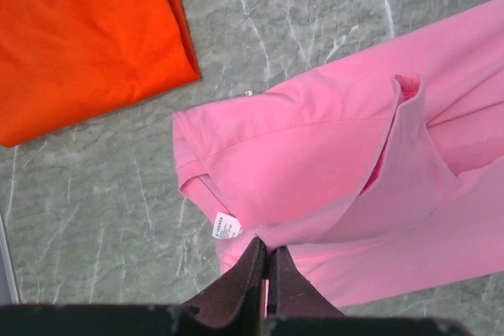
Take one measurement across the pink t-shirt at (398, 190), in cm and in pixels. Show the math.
Actual size ≈ 23.4 cm
Edge pixels: (367, 49), (420, 287)
Size in pixels = √((420 − 367)² + (287 − 49)²) = 244 px
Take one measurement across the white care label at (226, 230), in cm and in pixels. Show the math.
Actual size ≈ 2.5 cm
Edge pixels: (224, 238), (231, 216)
Size in pixels = √((231 − 224)² + (238 − 216)²) = 23 px
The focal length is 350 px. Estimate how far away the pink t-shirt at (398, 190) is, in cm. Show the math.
Distance from the camera = focal length × actual size ÷ size in pixels = 350 × 23.4 ÷ 244 = 33.6 cm
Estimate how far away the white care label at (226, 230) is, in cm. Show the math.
Distance from the camera = focal length × actual size ÷ size in pixels = 350 × 2.5 ÷ 23 = 38.0 cm
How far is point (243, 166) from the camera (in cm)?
35.2
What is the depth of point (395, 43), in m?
0.324
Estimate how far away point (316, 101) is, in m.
0.342
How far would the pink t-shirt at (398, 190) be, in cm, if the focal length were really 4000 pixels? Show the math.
Distance from the camera = focal length × actual size ÷ size in pixels = 4000 × 23.4 ÷ 244 = 383.6 cm
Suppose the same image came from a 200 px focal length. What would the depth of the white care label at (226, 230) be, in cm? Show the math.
Distance from the camera = focal length × actual size ÷ size in pixels = 200 × 2.5 ÷ 23 = 21.7 cm
